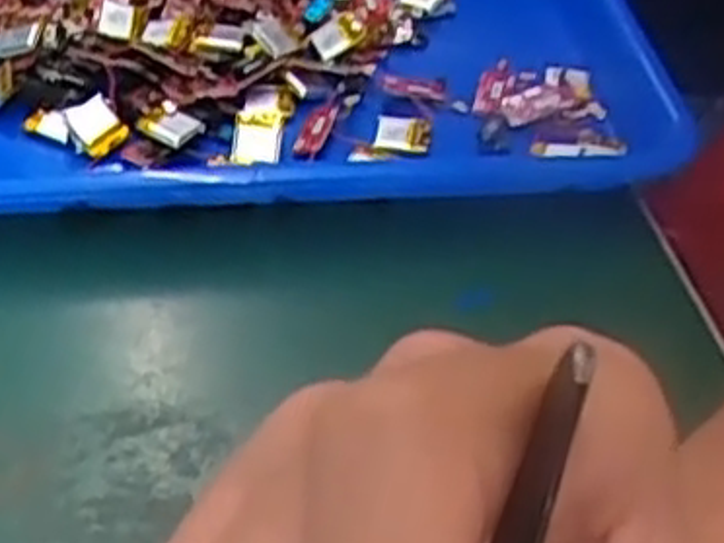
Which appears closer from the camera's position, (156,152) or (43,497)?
(43,497)

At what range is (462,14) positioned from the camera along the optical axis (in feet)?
1.838

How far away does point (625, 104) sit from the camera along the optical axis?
0.500 m

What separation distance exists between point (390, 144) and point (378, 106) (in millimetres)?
25

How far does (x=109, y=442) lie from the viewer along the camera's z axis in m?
0.380

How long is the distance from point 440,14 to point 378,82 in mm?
66

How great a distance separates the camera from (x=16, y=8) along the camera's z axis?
51.9 cm

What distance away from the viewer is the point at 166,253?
17.89 inches

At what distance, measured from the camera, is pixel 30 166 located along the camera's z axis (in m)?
0.486

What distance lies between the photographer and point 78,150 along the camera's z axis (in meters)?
0.473

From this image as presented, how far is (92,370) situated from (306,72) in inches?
6.78

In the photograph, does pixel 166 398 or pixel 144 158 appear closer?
pixel 166 398

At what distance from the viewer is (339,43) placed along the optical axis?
511 millimetres

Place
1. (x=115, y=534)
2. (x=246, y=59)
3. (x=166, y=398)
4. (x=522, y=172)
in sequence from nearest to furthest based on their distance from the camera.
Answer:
(x=115, y=534) < (x=166, y=398) < (x=522, y=172) < (x=246, y=59)

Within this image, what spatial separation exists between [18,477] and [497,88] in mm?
262

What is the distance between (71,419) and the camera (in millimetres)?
384

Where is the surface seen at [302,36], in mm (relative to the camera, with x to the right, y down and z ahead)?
(-26, -102, 520)

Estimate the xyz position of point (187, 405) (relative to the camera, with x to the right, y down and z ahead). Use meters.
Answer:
(-0.057, 0.044, 0.393)

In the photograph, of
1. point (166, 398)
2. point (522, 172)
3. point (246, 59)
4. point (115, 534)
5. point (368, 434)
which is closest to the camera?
point (368, 434)

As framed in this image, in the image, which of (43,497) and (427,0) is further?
(427,0)

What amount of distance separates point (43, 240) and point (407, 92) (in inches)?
6.41

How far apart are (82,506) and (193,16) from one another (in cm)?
23.8

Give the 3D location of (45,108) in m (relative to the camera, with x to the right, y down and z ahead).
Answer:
(-0.132, -0.068, 0.491)
